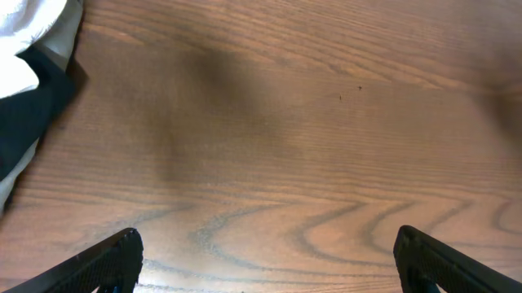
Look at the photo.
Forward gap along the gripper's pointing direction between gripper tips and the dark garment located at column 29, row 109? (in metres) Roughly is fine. approximately 0.13m
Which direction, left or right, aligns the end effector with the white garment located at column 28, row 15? left
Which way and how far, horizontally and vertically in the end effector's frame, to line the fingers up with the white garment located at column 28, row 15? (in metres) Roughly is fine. 0.19m left / 0.07m up
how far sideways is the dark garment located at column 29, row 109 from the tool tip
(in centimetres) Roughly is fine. 19cm left
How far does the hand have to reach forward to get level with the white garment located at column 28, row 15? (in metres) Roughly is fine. approximately 0.16m
